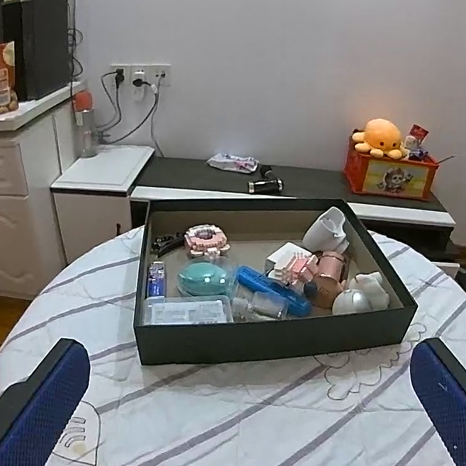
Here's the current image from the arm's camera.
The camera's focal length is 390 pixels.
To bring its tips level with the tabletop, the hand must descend 20.1 cm.
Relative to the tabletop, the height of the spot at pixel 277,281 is 2.4 cm.
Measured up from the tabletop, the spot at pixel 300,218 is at 2.5 cm.
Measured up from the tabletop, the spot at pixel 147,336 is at 4.0 cm.
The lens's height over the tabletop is 30.0 cm.
